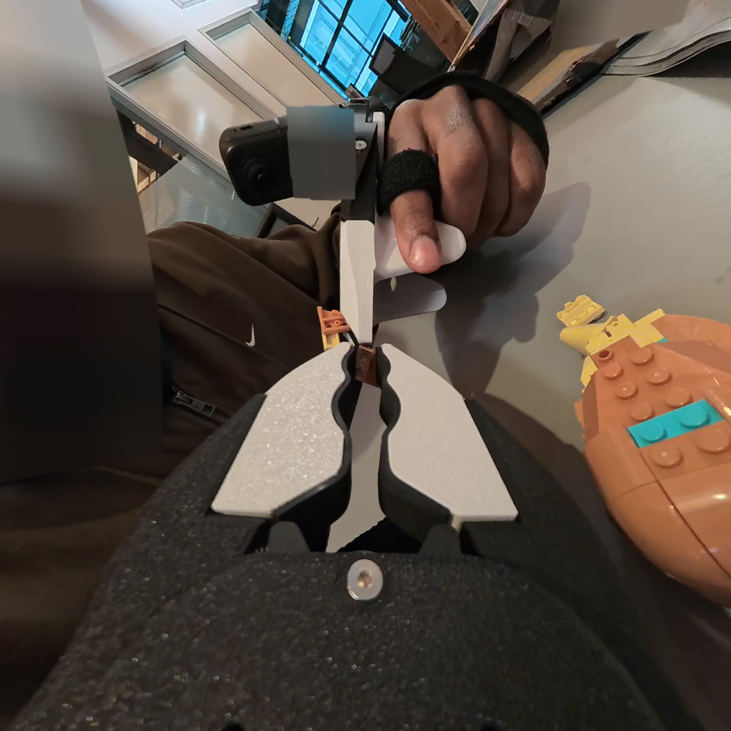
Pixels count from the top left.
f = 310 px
Prompt: How much distance lies between the surface at (404,21) and the surface at (527,277), point to point (cm)? Number only.
Response: 521.2

Prompt: Kindly provide the distance between the surface at (520,218) and the surface at (633,177). I need it in cm. Number only.
Response: 7.0

Prompt: Report the depth value at the surface at (173,143). I need it in cm. Number only.
Response: 220.7

Prompt: How far away does the surface at (520,218) sit from the point where this was shot (cm)? Number only.
Response: 17.1

Prompt: Which one is deeper in the image, the surface at (427,193) or the surface at (633,177)?
Response: surface at (633,177)

Prompt: How far are the surface at (430,287) and the surface at (173,143) from each other (cm)? Number only.
Response: 291.8

Prompt: Check: the surface at (430,287) nearer than 9.4 centimeters to camera?
Response: no

Prompt: So how far away from us is the surface at (404,21) in this picture (cm)? Number only.
Response: 357.9

